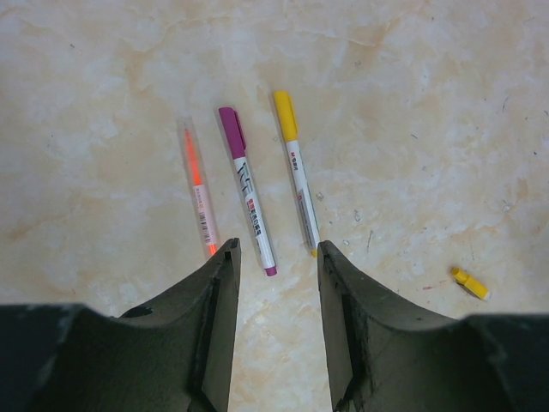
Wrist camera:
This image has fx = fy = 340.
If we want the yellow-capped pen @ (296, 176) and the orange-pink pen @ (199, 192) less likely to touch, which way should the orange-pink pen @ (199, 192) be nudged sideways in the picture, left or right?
left
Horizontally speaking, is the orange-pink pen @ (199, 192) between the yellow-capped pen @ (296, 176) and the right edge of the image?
no
